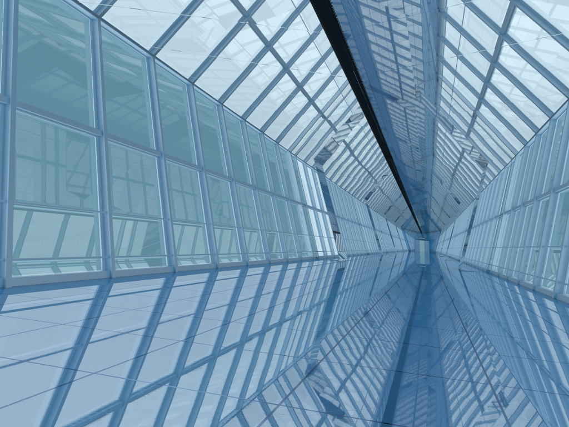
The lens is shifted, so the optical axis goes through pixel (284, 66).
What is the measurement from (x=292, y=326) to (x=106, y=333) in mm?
1608

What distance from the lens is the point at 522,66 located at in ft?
29.8

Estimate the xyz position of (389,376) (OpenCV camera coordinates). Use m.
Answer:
(0.62, 1.83, 2.78)

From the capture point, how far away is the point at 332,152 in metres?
18.1

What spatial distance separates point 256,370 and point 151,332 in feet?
3.88

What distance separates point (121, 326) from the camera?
3.68 m

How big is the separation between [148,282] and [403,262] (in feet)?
62.6

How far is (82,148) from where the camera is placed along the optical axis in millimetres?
42483

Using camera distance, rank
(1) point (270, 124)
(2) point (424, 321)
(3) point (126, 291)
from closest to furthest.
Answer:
(2) point (424, 321)
(3) point (126, 291)
(1) point (270, 124)

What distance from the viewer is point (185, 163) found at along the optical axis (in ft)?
35.6

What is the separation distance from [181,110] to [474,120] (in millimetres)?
30679

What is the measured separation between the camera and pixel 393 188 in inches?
991

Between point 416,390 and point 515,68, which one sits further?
point 515,68

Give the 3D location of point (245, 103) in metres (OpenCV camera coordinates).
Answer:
(-1.09, 1.02, 13.28)

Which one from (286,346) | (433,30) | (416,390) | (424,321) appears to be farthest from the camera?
(433,30)

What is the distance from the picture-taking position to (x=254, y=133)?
3752 centimetres

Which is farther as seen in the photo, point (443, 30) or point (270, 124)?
point (270, 124)

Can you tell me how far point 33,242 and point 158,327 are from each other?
44.3 metres

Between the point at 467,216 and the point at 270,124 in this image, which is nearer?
the point at 270,124

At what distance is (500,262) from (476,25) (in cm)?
1240

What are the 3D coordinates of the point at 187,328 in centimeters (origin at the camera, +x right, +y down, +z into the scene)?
(-77, 209, 375)

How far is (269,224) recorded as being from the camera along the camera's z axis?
3163 centimetres

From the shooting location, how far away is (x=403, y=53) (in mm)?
7782
